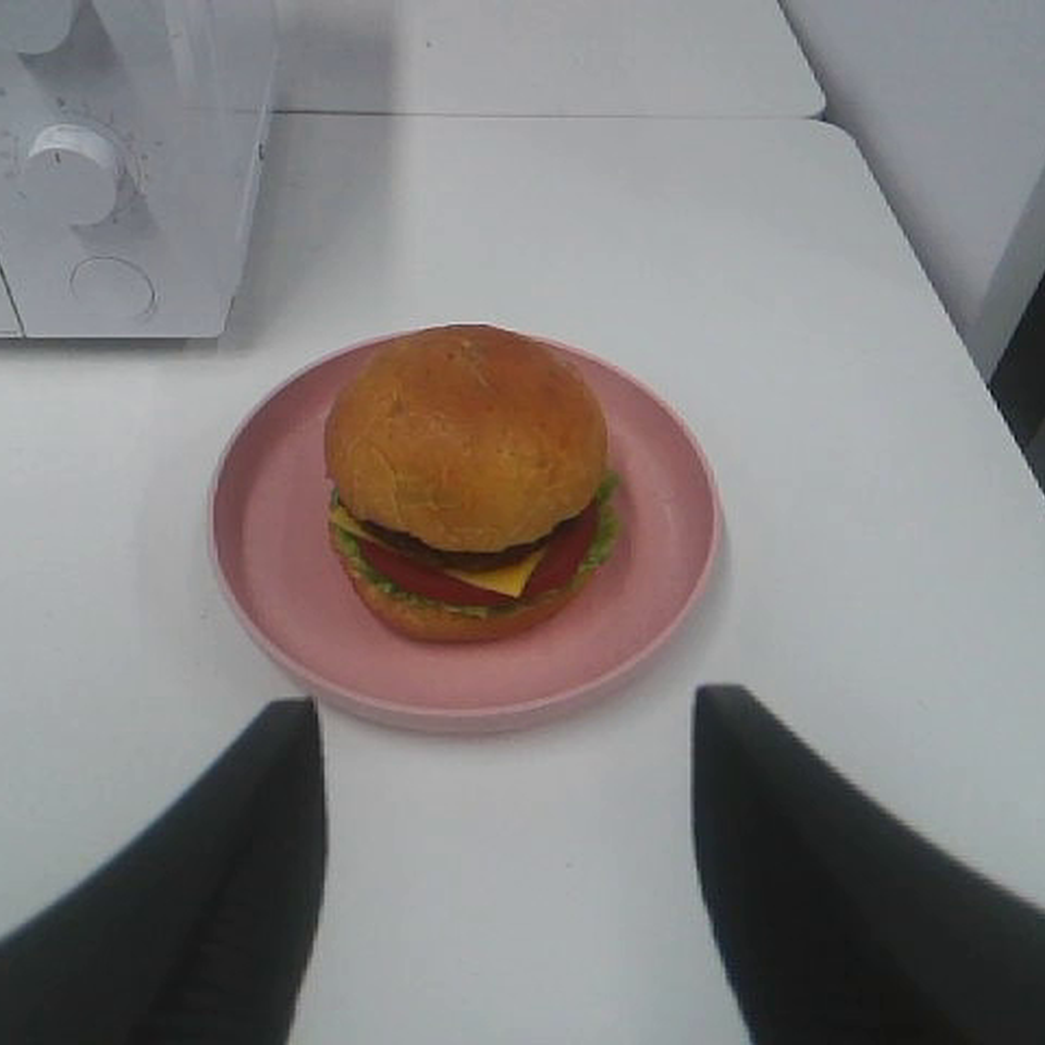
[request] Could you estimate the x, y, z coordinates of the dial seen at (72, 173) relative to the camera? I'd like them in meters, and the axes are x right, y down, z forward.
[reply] -0.168, -0.121, 0.432
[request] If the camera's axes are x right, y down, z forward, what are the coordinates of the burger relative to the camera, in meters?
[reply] -0.011, -0.012, 0.365
